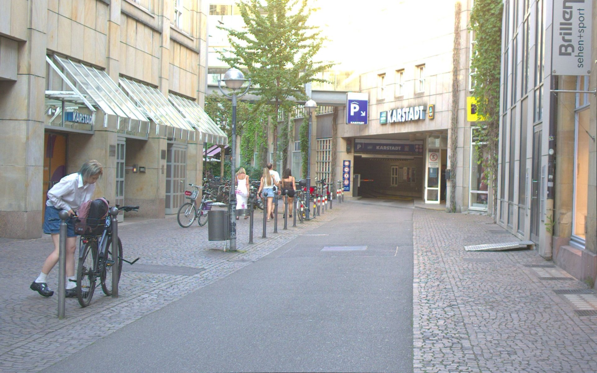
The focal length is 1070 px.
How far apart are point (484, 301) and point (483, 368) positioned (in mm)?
4282

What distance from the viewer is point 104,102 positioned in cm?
2250

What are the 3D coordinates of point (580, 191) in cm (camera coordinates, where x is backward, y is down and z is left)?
(-1739, 15, -463)

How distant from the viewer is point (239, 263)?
18.5 m

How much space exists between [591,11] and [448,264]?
537 cm

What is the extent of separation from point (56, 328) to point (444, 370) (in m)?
3.88

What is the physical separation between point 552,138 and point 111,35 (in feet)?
38.0

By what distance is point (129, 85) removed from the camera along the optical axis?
2764 cm

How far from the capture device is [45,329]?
10.1 m

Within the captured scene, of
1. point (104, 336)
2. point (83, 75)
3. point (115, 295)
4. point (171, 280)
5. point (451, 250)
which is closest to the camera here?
point (104, 336)

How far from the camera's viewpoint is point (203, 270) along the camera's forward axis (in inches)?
654

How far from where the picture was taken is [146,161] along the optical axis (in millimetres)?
31505

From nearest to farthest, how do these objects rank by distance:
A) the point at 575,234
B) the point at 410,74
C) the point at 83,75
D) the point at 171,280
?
the point at 171,280, the point at 575,234, the point at 83,75, the point at 410,74

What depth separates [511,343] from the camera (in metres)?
9.39

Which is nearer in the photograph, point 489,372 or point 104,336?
point 489,372

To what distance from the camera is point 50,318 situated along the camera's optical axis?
10646 millimetres

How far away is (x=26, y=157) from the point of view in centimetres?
2103

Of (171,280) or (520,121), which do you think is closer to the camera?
(171,280)

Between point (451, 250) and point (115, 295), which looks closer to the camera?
point (115, 295)

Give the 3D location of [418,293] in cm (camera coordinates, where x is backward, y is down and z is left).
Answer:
(-1318, 136, -151)

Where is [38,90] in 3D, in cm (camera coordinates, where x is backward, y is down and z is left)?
(-2098, -179, 509)

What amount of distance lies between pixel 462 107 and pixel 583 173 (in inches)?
944

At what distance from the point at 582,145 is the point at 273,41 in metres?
23.0
